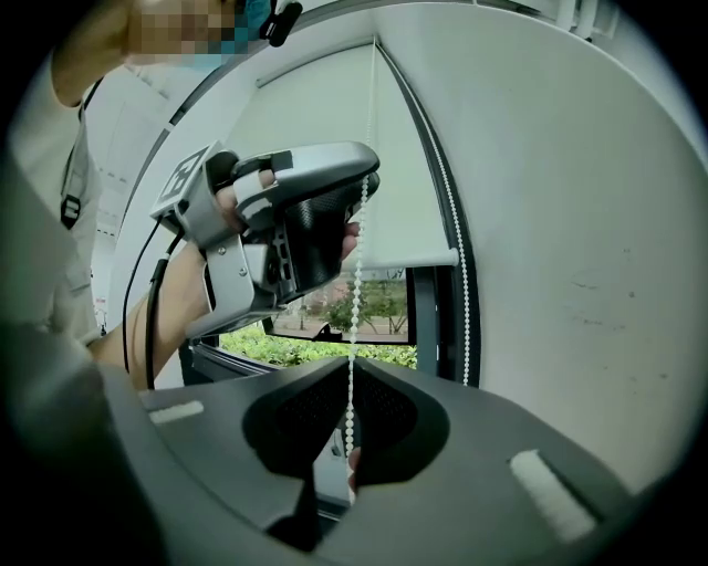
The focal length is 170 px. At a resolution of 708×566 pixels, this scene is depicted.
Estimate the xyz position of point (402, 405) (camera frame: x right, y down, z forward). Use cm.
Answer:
(2.0, 5.4, 6.1)

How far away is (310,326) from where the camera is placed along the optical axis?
2.218ft

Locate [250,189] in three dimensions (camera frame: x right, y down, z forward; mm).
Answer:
(-69, -59, 92)

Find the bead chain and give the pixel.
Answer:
[357,278]

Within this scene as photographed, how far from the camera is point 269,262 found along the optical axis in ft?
0.329

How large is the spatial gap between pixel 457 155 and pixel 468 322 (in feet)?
0.772

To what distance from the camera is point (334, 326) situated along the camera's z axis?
649 mm

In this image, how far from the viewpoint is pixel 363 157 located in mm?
105

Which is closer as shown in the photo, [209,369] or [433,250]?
[433,250]

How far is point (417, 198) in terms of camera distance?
228mm

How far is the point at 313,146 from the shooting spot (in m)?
0.097

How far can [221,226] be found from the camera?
0.084 metres

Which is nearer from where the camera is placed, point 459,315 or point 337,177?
point 337,177

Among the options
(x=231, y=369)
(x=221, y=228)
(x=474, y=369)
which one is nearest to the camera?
(x=221, y=228)

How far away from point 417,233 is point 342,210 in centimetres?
12.5

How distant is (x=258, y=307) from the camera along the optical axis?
0.096 meters

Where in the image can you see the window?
[333, 315]

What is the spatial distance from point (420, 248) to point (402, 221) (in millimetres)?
47

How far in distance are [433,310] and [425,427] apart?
0.706 feet
